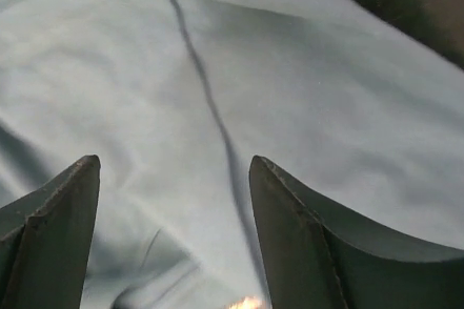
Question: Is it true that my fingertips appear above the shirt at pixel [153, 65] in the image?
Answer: no

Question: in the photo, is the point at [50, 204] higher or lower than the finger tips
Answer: lower

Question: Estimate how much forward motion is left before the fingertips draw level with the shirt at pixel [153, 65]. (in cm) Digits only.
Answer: 6.9

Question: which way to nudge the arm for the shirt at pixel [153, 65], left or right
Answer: left

